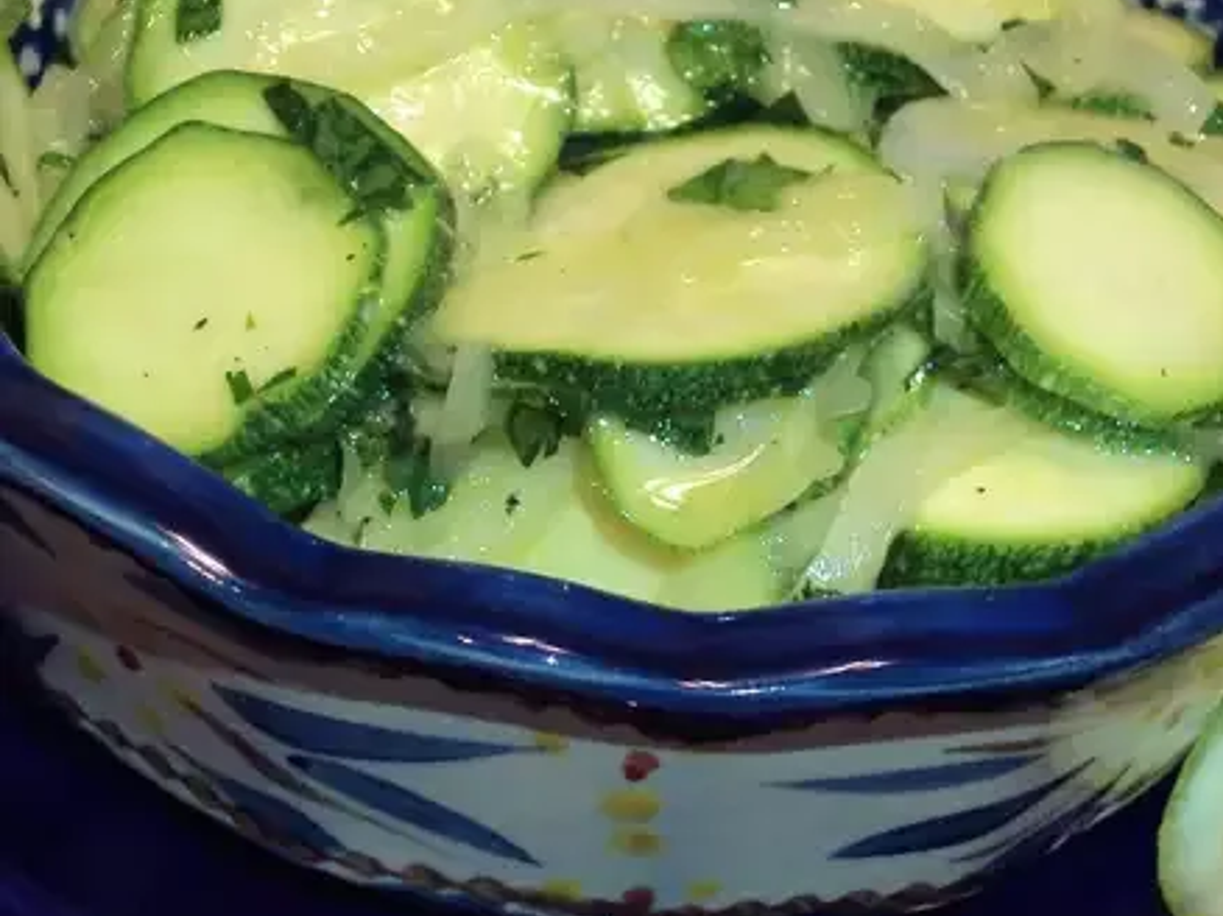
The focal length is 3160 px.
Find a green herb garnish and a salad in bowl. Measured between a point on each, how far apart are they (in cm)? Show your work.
Green herb garnish: at (347, 146), depth ~ 29.3 cm
Salad in bowl: at (671, 188), depth ~ 30.5 cm
Gap in the image plane ~ 3.0 cm
Depth gap = 30.5 - 29.3 = 1.2 cm
Straight-line distance = sqrt(gap in the image plane**2 + depth gap**2) = sqrt(3.0**2 + 1.2**2) = 3.2 cm
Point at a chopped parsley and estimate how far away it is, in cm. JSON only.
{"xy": [738, 185], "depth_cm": 30.3}
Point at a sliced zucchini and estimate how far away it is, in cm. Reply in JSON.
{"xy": [699, 272], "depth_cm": 29.4}
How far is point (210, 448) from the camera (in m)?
0.284
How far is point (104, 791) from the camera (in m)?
0.325
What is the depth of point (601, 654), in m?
0.268
